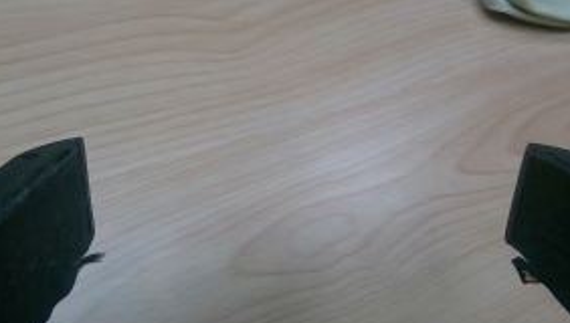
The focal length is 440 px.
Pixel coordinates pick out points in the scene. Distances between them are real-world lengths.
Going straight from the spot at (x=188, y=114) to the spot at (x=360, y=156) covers 68 millimetres.
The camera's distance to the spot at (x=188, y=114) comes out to 169 millimetres.
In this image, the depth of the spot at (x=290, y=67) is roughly 194 millimetres.
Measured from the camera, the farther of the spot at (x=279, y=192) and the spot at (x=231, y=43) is the spot at (x=231, y=43).
